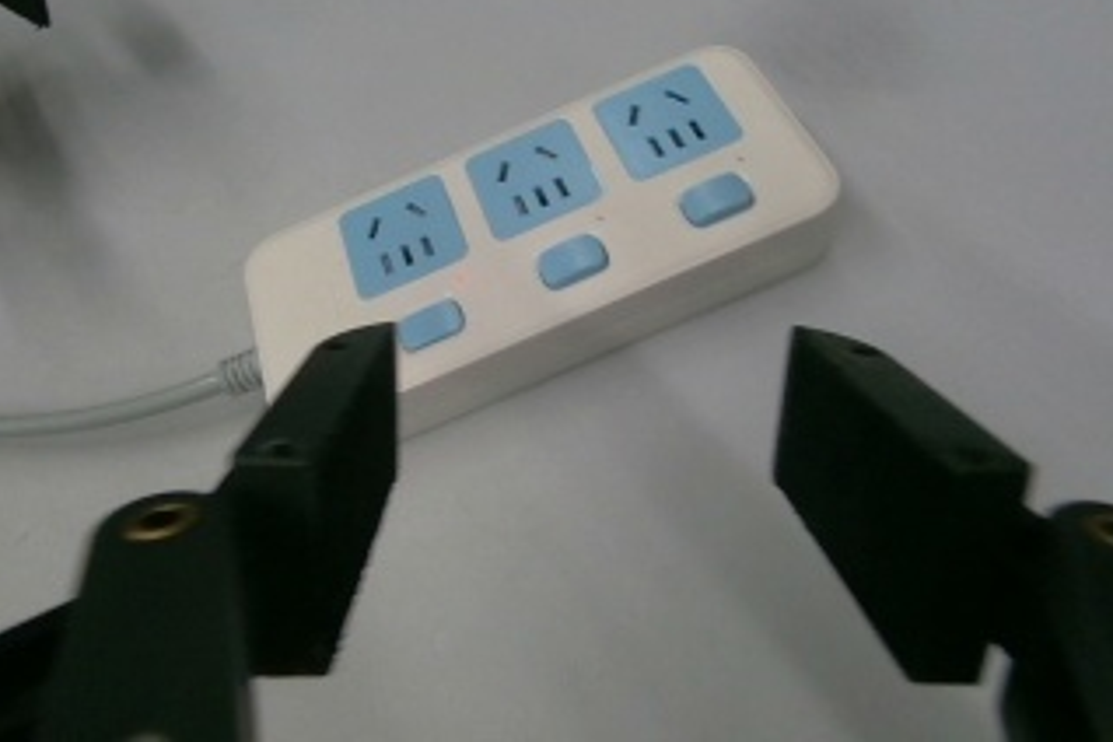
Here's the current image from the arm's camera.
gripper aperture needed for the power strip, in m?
0.072

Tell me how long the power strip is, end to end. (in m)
0.165

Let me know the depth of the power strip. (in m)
0.211

